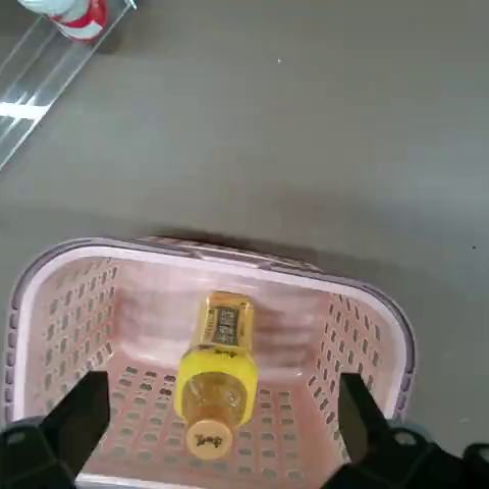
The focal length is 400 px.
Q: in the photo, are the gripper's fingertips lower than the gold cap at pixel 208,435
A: No.
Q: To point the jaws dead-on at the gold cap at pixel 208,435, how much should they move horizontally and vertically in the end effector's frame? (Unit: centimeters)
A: Left by 1.8cm, then down by 7.7cm.
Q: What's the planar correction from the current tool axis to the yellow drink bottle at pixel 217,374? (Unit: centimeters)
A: Left by 1.5cm, then down by 5.5cm.
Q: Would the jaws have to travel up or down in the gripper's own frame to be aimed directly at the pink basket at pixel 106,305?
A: Down.
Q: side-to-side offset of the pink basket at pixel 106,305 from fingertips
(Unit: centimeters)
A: Left by 14.7cm.
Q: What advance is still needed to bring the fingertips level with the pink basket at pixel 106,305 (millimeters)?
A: Roughly 262mm.
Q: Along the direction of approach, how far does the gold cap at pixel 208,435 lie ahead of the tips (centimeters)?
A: Roughly 8.2cm.
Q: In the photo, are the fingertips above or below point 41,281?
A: Below.
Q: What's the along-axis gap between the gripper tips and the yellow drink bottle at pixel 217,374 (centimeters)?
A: Roughly 12.3cm.
